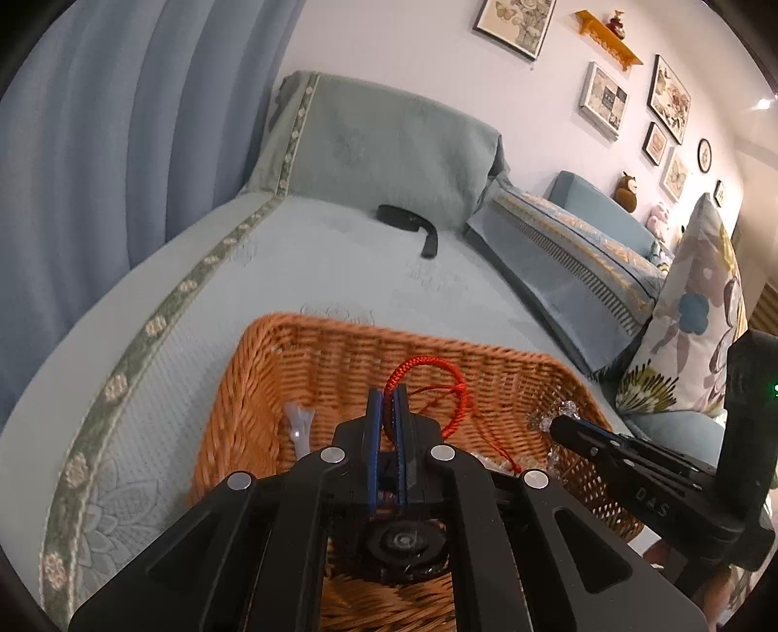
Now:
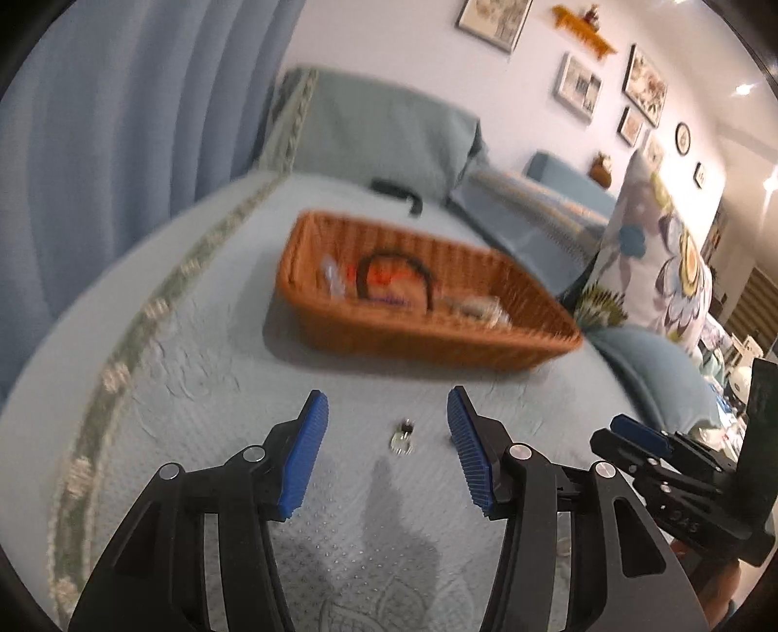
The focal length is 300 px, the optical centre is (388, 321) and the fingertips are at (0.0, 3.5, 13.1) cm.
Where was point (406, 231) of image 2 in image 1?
[422, 339]
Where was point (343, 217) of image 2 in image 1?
[320, 322]
